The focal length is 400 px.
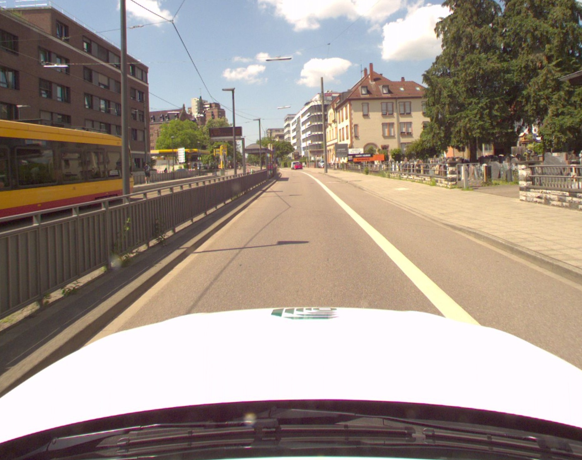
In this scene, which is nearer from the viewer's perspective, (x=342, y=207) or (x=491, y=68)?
(x=342, y=207)

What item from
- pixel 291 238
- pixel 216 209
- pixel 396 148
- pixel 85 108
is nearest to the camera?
pixel 291 238

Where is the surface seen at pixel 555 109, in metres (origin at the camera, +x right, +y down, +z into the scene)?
(15.93, -7.11, 22.96)

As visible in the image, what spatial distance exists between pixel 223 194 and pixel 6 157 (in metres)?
6.56

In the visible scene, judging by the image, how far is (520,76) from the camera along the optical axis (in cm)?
2355

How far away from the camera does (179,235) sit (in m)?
8.14

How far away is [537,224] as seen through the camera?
26.2ft

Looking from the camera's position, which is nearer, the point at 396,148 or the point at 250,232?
the point at 250,232

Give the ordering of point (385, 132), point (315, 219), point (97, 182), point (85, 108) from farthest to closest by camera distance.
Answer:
point (385, 132) > point (85, 108) > point (97, 182) > point (315, 219)

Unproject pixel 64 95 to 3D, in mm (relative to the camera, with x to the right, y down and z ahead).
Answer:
(-23211, -13547, 39934)

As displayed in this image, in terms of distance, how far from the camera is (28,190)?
42.8ft

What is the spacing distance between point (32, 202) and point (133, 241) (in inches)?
361

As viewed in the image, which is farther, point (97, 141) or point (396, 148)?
point (396, 148)

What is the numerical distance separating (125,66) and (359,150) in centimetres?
4958

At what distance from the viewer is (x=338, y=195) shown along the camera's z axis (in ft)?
58.8

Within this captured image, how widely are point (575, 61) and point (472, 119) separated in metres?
7.85

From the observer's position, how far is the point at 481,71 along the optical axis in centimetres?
2281

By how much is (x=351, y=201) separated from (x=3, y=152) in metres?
11.3

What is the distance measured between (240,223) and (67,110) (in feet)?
127

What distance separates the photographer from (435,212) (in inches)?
434

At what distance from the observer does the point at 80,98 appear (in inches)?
1667

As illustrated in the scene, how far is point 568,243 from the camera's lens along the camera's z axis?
6303 mm

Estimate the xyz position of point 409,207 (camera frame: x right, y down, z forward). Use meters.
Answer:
(3.76, -0.73, 12.66)
